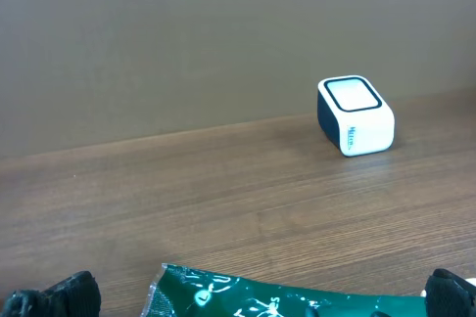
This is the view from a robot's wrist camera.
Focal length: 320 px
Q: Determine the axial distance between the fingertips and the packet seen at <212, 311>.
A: 11.0 cm.
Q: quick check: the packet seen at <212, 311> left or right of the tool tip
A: Left.
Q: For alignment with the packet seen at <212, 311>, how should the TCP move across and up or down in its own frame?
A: Left by 4.2 cm, then down by 13.8 cm.
